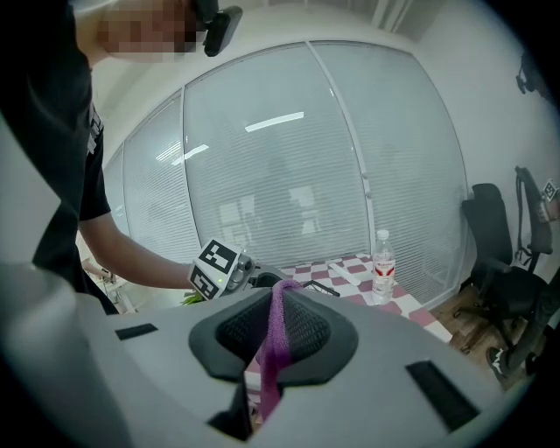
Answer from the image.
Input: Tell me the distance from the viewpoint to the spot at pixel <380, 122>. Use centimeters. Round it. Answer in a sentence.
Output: From where the picture was taken, the spot at pixel <380, 122> is about 57 centimeters away.
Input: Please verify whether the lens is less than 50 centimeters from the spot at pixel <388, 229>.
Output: no
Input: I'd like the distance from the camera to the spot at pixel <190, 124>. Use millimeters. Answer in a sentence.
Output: The camera sees the spot at pixel <190, 124> at a depth of 771 millimeters.
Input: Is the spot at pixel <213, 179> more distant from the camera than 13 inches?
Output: yes
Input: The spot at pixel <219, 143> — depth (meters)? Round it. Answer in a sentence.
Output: From where the picture was taken, the spot at pixel <219, 143> is about 0.76 meters away.
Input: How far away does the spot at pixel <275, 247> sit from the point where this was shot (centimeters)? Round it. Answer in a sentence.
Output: Measured from the camera, the spot at pixel <275, 247> is 78 centimeters away.
